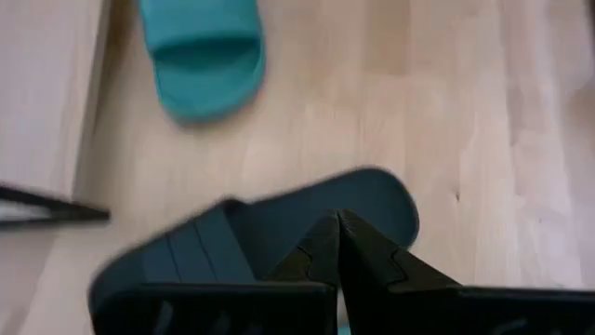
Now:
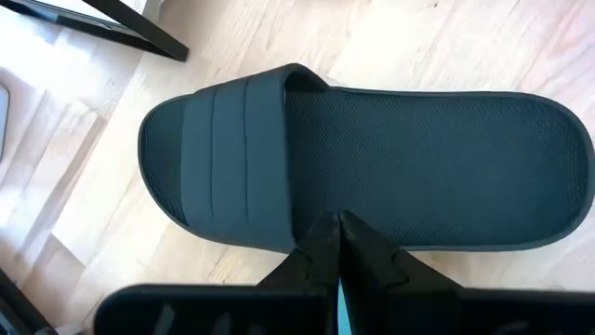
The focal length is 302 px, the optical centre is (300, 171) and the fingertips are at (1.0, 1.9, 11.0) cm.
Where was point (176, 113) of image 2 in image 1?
[135, 263]
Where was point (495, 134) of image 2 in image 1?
[357, 193]
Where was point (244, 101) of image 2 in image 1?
[198, 234]
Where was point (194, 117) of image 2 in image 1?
[154, 259]
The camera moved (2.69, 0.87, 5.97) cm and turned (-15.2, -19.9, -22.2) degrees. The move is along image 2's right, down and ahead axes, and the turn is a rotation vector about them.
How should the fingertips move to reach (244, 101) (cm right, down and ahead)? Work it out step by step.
Same point in image 1: (198, 234)
Lens distortion: small
With the camera's turn undone = (198, 234) rotated by (15.2, 19.9, 22.2) degrees = (305, 132)
Disparity in x = 305 - 244 = 61 px
Pixels from centre = 305 - 300 = 5 px
Depth = (focal length × move right - pixels from centre × move ahead) / disparity = (302 × 2.69 - 5 × 5.97) / 61 = (812.38 - 29.85) / 61 = 782.53 / 61 = 12.8 cm
Right of the camera = (x - centre x) × depth / focal length = (244 - 300) × 12.8 / 302 = -2.4 cm
Down from the camera = (y - centre y) × depth / focal length = (101 - 171) × 12.8 / 302 = -3.0 cm
Offset = (right, down, depth) - fingertips = (-2.4, -3.0, 12.8) - (1.0, 1.9, 11.0) = (-3.4, -4.9, 1.8) cm
Between the fingers? no
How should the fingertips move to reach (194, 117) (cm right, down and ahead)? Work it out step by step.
Same point in image 1: (154, 259)
Lens distortion: small
With the camera's turn undone = (154, 259) rotated by (15.2, 19.9, 22.2) degrees = (264, 138)
Disparity in x = 264 - 194 = 70 px
Pixels from centre = 264 - 300 = -36 px
Depth = (focal length × move right - pixels from centre × move ahead) / disparity = (302 × 2.69 - (-36) × 5.97) / 70 = (812.38 - (-214.92)) / 70 = 1027.3 / 70 = 14.7 cm
Right of the camera = (x - centre x) × depth / focal length = (194 - 300) × 14.7 / 302 = -5.2 cm
Down from the camera = (y - centre y) × depth / focal length = (117 - 171) × 14.7 / 302 = -2.6 cm
Offset = (right, down, depth) - fingertips = (-5.2, -2.6, 14.7) - (1.0, 1.9, 11.0) = (-6.2, -4.5, 3.7) cm
Between the fingers? no
